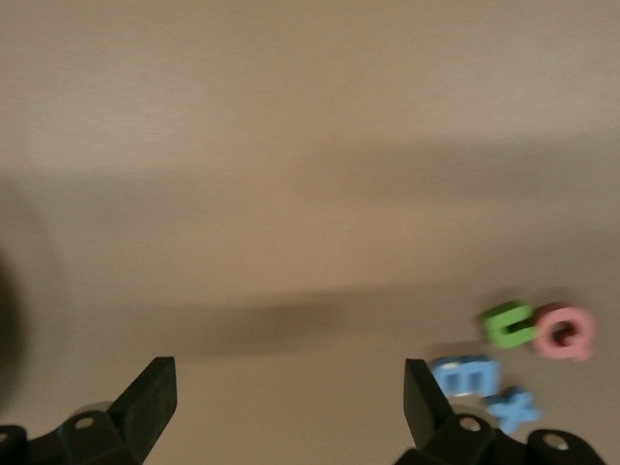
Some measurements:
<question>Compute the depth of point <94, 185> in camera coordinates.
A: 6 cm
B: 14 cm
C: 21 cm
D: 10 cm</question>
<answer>C: 21 cm</answer>
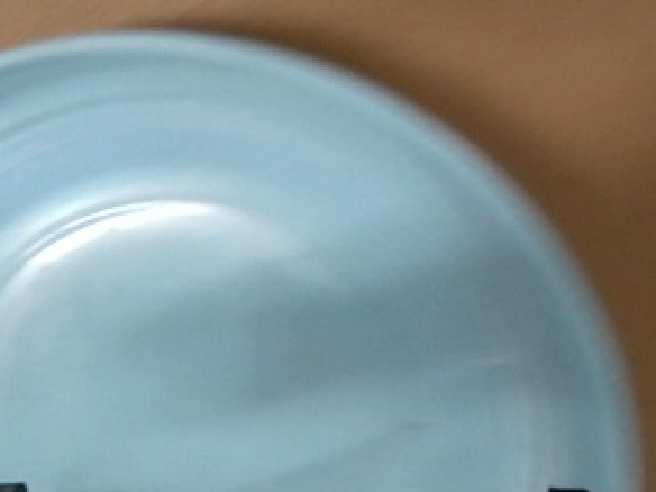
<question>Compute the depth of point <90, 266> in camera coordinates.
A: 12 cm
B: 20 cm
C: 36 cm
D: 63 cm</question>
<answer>B: 20 cm</answer>
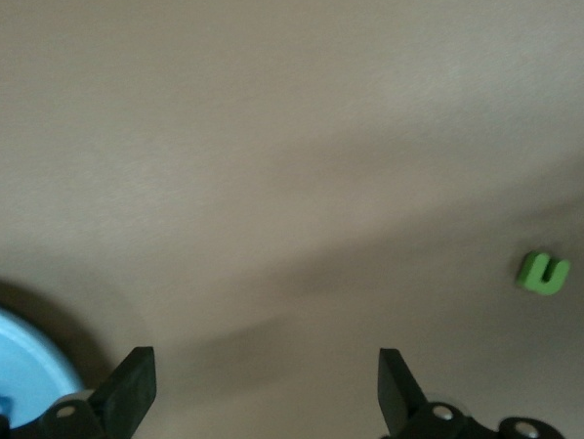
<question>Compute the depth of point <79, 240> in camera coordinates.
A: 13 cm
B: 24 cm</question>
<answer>B: 24 cm</answer>
